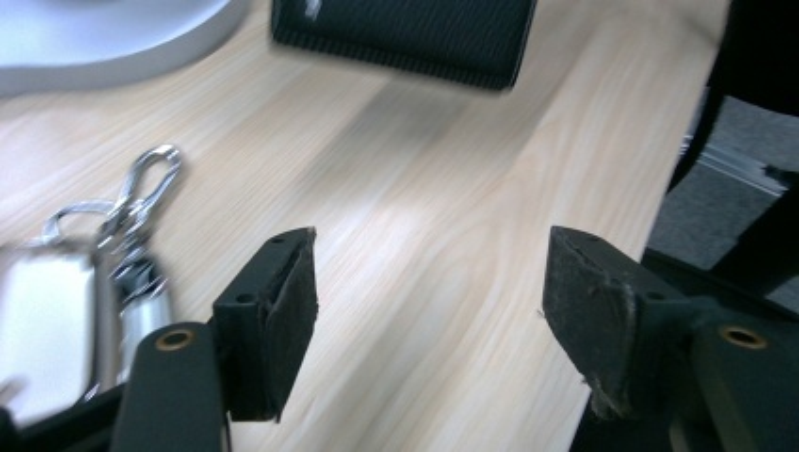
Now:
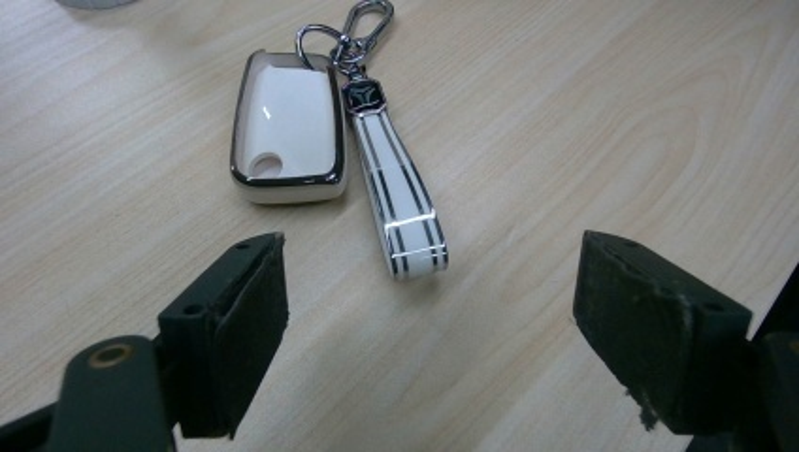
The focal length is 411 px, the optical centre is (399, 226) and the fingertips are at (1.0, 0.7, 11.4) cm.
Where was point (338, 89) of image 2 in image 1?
[101, 279]
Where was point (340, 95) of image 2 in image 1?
[106, 284]
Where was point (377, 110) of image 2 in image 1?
[153, 293]
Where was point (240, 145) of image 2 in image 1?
out of view
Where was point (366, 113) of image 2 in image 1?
[139, 302]
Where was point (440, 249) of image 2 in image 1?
out of view
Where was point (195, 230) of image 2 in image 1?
out of view
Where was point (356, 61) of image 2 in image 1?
[135, 230]
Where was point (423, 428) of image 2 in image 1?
out of view
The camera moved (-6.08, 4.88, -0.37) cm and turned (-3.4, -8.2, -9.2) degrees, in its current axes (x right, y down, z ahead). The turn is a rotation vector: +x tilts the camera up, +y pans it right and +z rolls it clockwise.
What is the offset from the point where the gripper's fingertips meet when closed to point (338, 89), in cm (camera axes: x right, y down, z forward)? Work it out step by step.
Same point in image 1: (101, 279)
Lens distortion: small
Corrected for the turn = (101, 279) rotated by (3.4, 8.2, 9.2) degrees = (181, 211)
Shift in x = 181 - 338 = -157 px
Pixels from centre = 181 - 399 = -218 px
Depth = (focal length × move right - pixels from centre × move ahead) / shift = (411 × (-6.08) - (-218) × (-0.37)) / (-157) = (-2498.88 - 80.66) / (-157) = -2579.54 / (-157) = 16.4 cm
Right of the camera = (x - centre x) × depth / focal length = (338 - 399) × 16.4 / 411 = -2.4 cm
Down from the camera = (y - centre y) × depth / focal length = (89 - 226) × 16.4 / 411 = -5.5 cm
From the fingertips = (right, down, depth) - fingertips = (-2.4, -5.5, 16.4) - (1.0, 0.7, 11.4) = (-3.4, -6.2, 5.0) cm
Would closing now pinch that exact spot? no
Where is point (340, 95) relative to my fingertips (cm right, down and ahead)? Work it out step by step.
Same point in image 1: (106, 284)
Lens distortion: small
Corrected for the turn = (106, 284) rotated by (3.4, 8.2, 9.2) degrees = (185, 217)
Shift in x = 185 - 340 = -155 px
Pixels from centre = 185 - 399 = -214 px
Depth = (focal length × move right - pixels from centre × move ahead) / shift = (411 × (-6.08) - (-214) × (-0.37)) / (-155) = (-2498.88 - 79.18) / (-155) = -2578.06 / (-155) = 16.6 cm
Right of the camera = (x - centre x) × depth / focal length = (340 - 399) × 16.6 / 411 = -2.4 cm
Down from the camera = (y - centre y) × depth / focal length = (95 - 226) × 16.6 / 411 = -5.3 cm
From the fingertips = (right, down, depth) - fingertips = (-2.4, -5.3, 16.6) - (1.0, 0.7, 11.4) = (-3.4, -6.0, 5.2) cm
Would closing now pinch that exact spot? no
